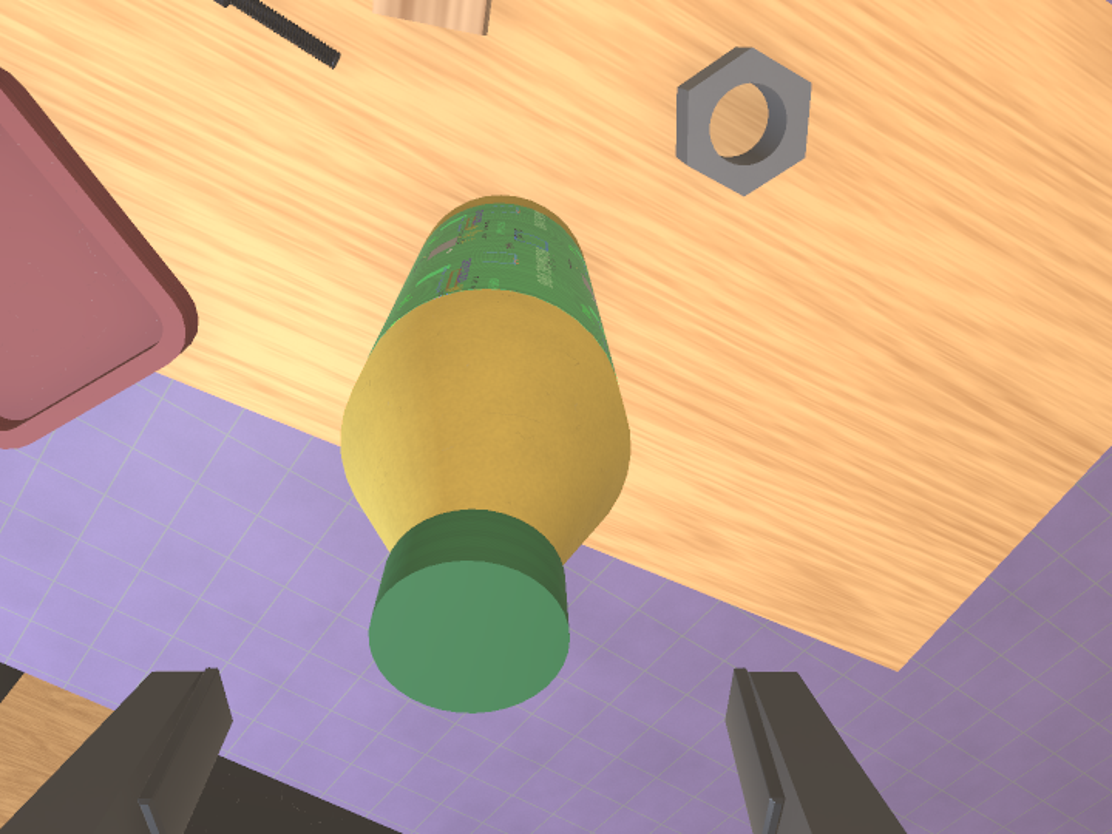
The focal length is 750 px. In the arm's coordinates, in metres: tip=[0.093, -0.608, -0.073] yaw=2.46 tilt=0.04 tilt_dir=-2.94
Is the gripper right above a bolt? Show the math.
Bolt: pixel (286, 30)
Where the gripper would land: (479, 678)
Offset right in the image: about -0.066 m
Offset up in the image: about 0.091 m
Image right, in the arm's axes = (cos(yaw), sin(yaw)) = (cos(2.46), sin(2.46)) = (-0.777, 0.630)
Image up, in the arm's axes = (-sin(yaw), cos(yaw)) = (-0.630, -0.777)
Move = offset right * image right + offset up * image up = -0.066 * (-0.777, 0.630) + 0.091 * (-0.630, -0.777) = (-0.006, -0.112) m
New position = tip + move = (0.093, -0.608) + (-0.006, -0.112) = (0.087, -0.720) m
Length of the move = sqrt((-0.006)^2 + (-0.112)^2) = 0.112 m
Lined up (within 0.02 m)? 0.112 >= 0.02, so no
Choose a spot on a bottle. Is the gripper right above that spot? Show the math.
Bottle: pixel (484, 454)
Where the gripper would land: (479, 678)
Offset right in the image: about 0.000 m
Offset up in the image: about 0.025 m
Image right, in the arm's axes = (cos(yaw), sin(yaw)) = (cos(2.46), sin(2.46)) = (-0.777, 0.630)
Image up, in the arm's axes = (-sin(yaw), cos(yaw)) = (-0.630, -0.777)
Move = offset right * image right + offset up * image up = 0.000 * (-0.777, 0.630) + 0.025 * (-0.630, -0.777) = (-0.016, -0.019) m
New position = tip + move = (0.093, -0.608) + (-0.016, -0.019) = (0.077, -0.627) m
Length of the move = sqrt((-0.016)^2 + (-0.019)^2) = 0.025 m
Lined up (within 0.02 m)? 0.025 >= 0.02, so no
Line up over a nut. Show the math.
Nut: pixel (776, 136)
Where the gripper would land: (479, 678)
Offset right in the image: about 0.090 m
Offset up in the image: about 0.060 m
Image right, in the arm's axes = (cos(yaw), sin(yaw)) = (cos(2.46), sin(2.46)) = (-0.777, 0.630)
Image up, in the arm's axes = (-sin(yaw), cos(yaw)) = (-0.630, -0.777)
Move = offset right * image right + offset up * image up = 0.090 * (-0.777, 0.630) + 0.060 * (-0.630, -0.777) = (-0.108, 0.010) m
New position = tip + move = (0.093, -0.608) + (-0.108, 0.010) = (-0.015, -0.598) m
Length of the move = sqrt((-0.108)^2 + 0.010^2) = 0.108 m
Lined up before moving (within 0.02 m)? 0.108 >= 0.02, so no
